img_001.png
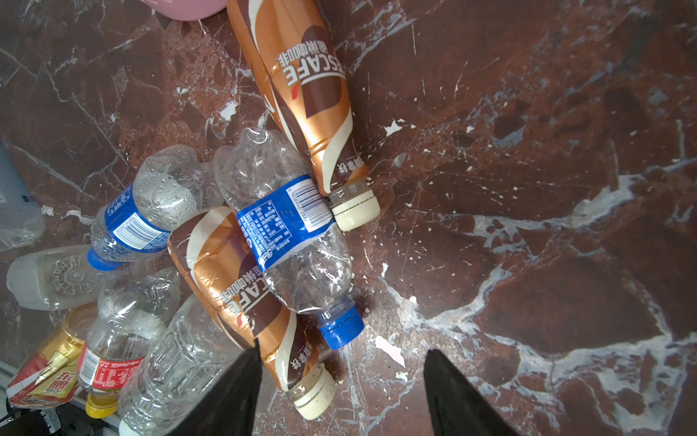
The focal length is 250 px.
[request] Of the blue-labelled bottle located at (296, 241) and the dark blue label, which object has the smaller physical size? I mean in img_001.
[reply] The dark blue label.
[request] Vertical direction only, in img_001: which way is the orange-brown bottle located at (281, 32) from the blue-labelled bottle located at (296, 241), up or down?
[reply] Up.
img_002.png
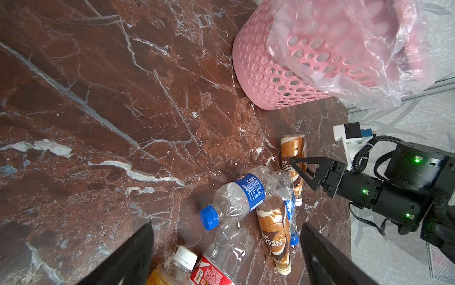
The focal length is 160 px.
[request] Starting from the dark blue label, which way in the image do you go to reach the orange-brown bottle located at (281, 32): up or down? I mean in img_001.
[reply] Up.
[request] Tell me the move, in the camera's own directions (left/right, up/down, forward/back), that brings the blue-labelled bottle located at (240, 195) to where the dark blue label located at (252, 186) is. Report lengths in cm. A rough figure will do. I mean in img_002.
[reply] Right: 2 cm, up: 1 cm, forward: 2 cm.
